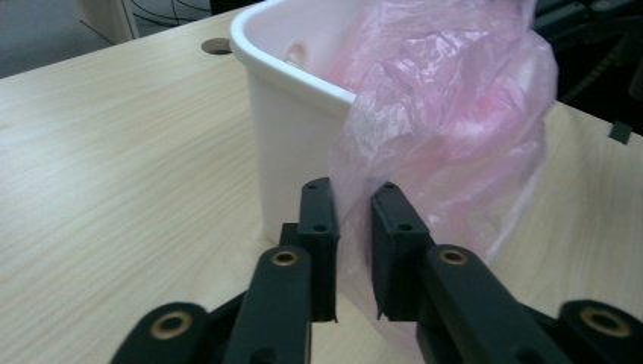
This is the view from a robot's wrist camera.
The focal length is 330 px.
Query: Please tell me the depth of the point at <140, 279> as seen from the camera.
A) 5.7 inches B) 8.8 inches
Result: B
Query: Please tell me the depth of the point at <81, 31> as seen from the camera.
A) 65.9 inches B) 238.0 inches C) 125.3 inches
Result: A
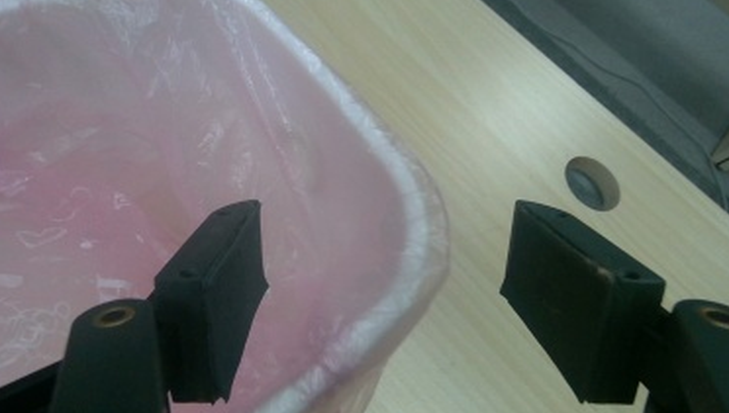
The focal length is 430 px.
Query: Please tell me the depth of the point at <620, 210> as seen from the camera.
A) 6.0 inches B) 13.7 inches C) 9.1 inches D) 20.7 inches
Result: B
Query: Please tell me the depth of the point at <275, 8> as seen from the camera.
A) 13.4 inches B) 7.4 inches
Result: A
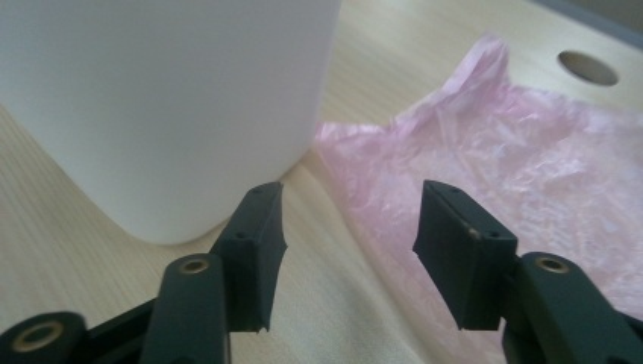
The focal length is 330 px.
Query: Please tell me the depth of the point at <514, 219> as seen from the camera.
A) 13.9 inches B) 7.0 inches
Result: B
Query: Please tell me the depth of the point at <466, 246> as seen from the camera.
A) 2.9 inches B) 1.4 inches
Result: A
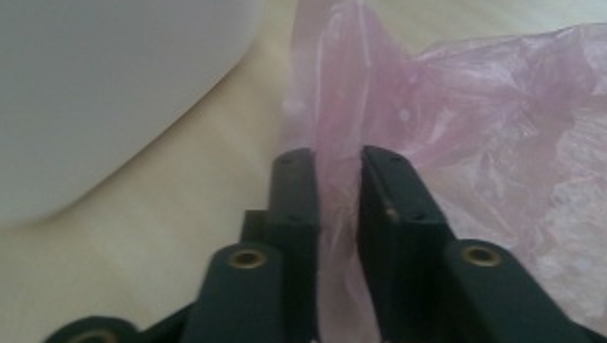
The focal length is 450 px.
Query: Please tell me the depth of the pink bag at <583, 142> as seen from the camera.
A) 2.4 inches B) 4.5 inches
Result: B
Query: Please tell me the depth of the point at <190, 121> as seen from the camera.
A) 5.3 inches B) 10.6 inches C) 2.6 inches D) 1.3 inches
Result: A
